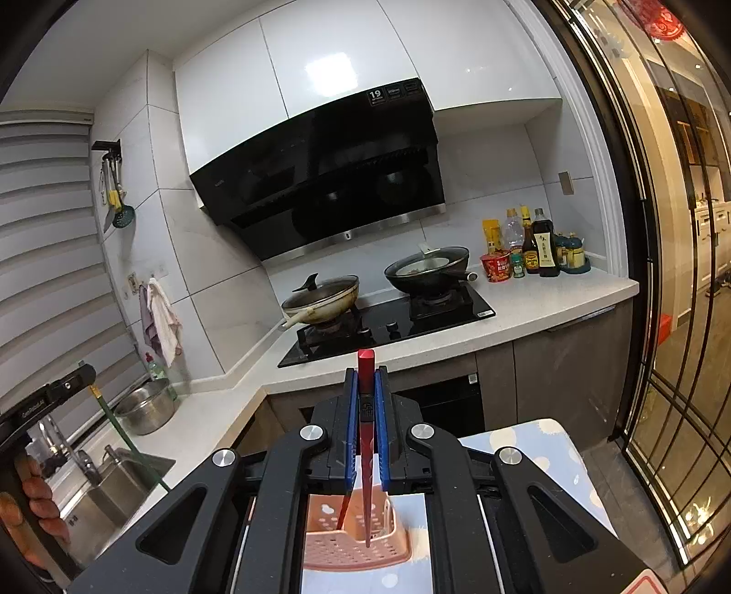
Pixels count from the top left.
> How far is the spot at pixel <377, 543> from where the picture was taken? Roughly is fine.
Roughly 10 inches from the viewpoint.
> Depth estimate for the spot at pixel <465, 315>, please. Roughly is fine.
35 inches.
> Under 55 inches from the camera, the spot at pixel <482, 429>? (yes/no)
Yes
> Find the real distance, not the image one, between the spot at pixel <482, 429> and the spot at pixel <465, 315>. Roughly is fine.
Best guess: 16 inches.
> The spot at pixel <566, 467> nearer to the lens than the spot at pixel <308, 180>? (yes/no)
Yes
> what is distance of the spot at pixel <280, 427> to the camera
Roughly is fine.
I'd say 36 inches.
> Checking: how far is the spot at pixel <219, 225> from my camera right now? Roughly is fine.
Around 41 inches.
